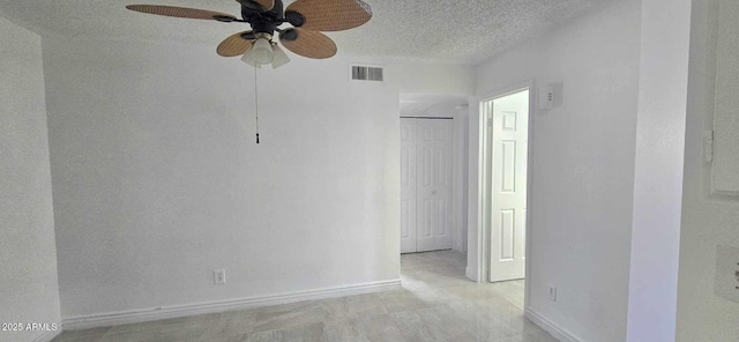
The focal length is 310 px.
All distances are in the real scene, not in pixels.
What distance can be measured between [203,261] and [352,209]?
138cm

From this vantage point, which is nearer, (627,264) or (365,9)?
(365,9)

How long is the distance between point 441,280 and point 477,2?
8.93 ft

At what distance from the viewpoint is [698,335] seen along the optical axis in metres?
0.71

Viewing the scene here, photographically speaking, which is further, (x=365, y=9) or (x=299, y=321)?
(x=299, y=321)

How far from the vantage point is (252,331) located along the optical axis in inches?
95.7

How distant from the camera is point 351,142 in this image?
2.96 metres

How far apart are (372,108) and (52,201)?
270 centimetres

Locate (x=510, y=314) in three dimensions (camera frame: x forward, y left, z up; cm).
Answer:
(267, -123, -125)

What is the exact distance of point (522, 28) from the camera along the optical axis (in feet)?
7.48

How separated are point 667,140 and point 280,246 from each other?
9.30 feet

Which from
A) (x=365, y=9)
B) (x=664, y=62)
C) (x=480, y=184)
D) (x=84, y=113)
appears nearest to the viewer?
(x=365, y=9)

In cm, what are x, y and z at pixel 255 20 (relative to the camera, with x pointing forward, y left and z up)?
(145, 53, 71)

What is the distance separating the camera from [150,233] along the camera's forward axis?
2.56m

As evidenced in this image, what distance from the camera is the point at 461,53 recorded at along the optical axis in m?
2.87

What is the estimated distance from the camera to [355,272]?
3059 mm

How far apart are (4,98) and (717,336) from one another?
350cm

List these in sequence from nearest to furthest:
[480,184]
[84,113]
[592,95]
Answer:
[592,95] → [84,113] → [480,184]

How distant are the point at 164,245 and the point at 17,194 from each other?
95cm

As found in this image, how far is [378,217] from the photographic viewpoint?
3.10 meters

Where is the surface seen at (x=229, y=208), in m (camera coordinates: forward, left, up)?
(2.71, 1.23, -0.33)

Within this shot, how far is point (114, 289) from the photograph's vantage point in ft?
8.28

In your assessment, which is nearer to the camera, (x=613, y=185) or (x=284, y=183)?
(x=613, y=185)
